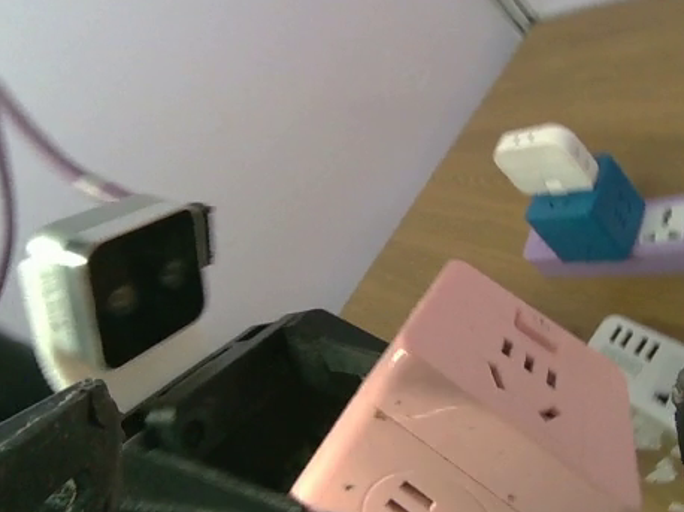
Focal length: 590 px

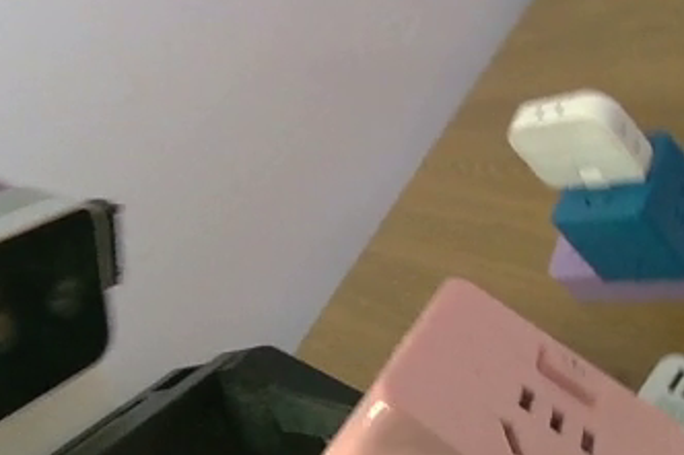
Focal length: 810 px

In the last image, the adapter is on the right.
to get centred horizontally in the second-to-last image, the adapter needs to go left.
